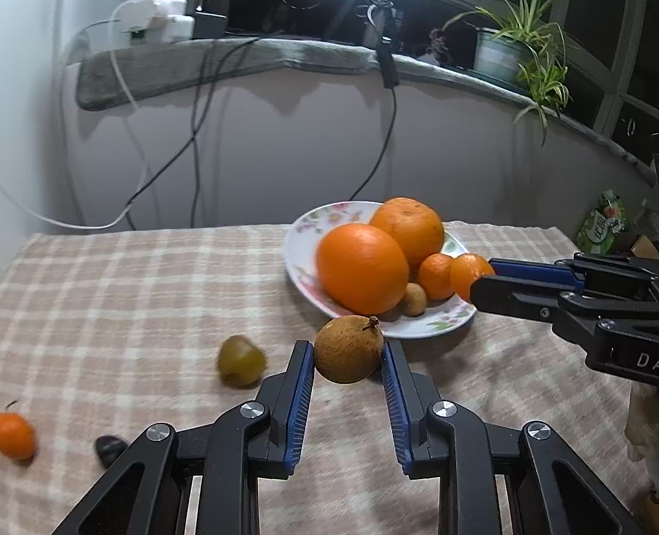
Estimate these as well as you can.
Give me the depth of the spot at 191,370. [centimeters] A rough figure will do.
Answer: About 20 centimeters
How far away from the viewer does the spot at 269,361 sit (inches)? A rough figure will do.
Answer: About 8 inches
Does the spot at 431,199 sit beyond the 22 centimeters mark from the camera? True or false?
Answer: True
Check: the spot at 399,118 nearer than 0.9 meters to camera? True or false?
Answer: True
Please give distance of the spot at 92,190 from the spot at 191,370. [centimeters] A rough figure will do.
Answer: About 40 centimeters
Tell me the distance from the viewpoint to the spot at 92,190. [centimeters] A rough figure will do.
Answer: About 40 centimeters
